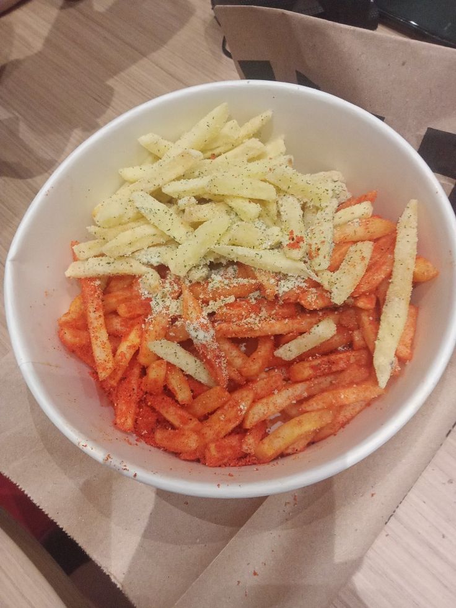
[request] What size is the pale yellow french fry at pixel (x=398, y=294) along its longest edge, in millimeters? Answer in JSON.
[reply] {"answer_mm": 73}
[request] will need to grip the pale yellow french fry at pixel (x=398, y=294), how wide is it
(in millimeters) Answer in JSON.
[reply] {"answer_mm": 9}
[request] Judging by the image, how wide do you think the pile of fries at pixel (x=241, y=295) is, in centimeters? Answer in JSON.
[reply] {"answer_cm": 14.0}
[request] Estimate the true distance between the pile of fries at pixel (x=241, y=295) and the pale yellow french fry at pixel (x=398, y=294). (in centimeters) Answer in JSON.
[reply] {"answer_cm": 6.1}
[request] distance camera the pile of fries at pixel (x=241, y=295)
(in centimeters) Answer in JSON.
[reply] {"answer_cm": 23.6}
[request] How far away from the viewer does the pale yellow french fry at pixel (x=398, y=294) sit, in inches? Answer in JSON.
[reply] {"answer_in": 8.8}
